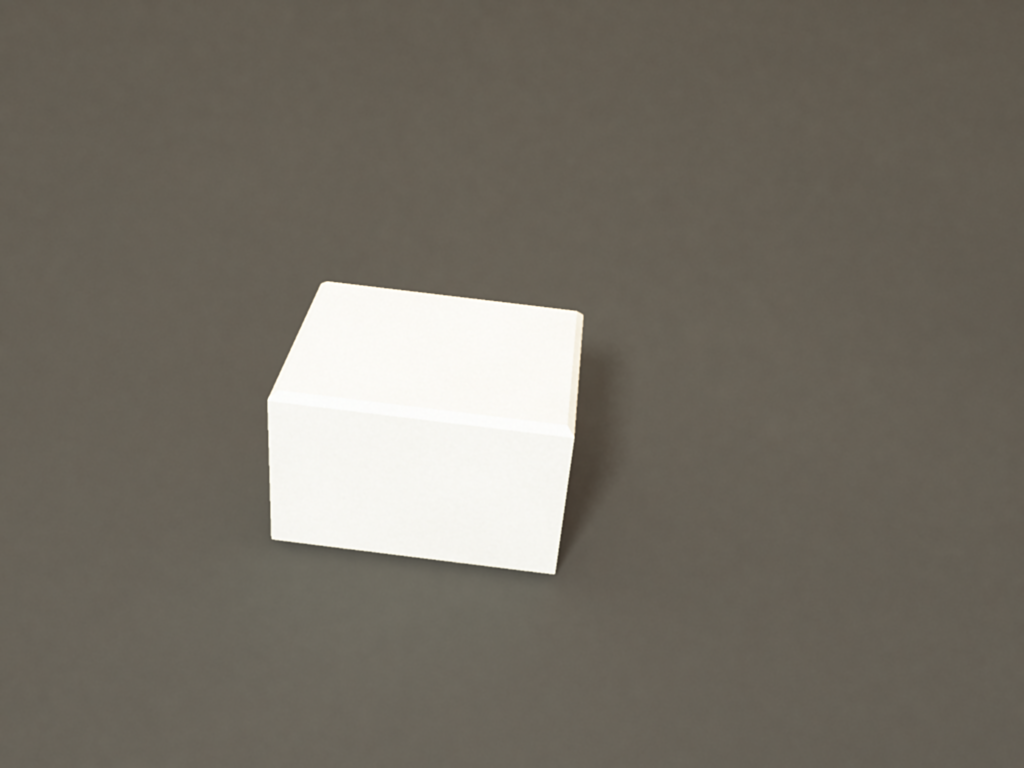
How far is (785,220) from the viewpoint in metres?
0.318

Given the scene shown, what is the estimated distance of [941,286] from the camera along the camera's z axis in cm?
29.4

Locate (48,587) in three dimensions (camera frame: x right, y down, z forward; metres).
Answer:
(-0.070, 0.031, 0.184)

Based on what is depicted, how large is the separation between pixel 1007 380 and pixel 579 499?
107 mm

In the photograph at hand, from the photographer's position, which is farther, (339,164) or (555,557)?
(339,164)

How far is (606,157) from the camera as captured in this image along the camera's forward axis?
34.3 centimetres

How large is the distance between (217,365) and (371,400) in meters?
0.068

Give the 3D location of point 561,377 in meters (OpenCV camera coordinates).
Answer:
(0.008, -0.001, 0.191)

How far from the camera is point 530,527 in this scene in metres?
0.190

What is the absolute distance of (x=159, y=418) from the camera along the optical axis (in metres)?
0.222

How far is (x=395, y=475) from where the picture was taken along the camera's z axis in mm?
187

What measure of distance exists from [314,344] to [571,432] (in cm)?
4.4

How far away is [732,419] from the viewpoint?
23.8cm

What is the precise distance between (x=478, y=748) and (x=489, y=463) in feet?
0.137

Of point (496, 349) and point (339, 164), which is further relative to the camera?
point (339, 164)

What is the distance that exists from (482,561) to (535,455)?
0.076 feet

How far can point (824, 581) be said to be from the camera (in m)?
0.201

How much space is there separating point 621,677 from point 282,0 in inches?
13.08

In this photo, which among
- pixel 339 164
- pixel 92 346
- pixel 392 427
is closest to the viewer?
pixel 392 427

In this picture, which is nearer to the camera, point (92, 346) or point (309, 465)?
point (309, 465)

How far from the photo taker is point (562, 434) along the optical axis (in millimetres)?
180

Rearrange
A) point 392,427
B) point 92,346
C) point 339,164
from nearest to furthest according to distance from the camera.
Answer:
point 392,427, point 92,346, point 339,164

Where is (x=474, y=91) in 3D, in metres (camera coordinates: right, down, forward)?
(-0.012, -0.091, 0.378)
